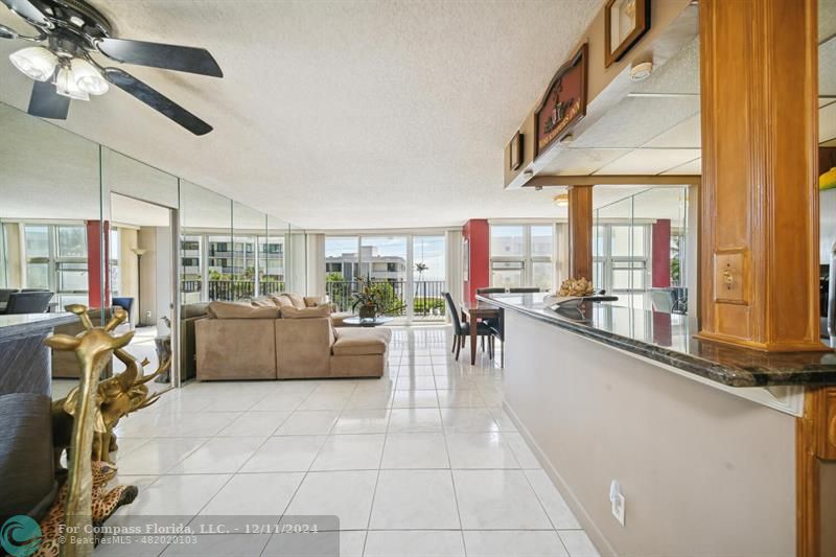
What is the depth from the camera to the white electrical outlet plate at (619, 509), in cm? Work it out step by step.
Edges: (618, 493), (620, 524)
Real size parallel to the image plane ≈ 12.3 cm
Size in the image = √((620 - 618)² + (524 - 493)²) = 31 px
Focal length ≈ 340 px
Depth = focal length · real size / size in the image = 340 · 12.3 / 31 = 134.9 cm
